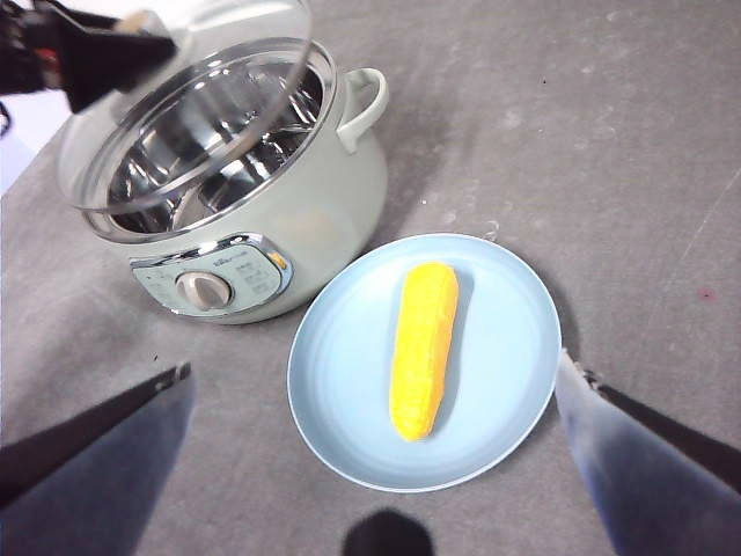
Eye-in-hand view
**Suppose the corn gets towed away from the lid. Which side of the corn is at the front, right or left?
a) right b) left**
a) right

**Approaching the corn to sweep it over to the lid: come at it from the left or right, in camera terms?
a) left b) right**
b) right

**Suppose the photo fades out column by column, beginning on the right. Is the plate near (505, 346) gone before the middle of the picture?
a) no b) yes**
b) yes

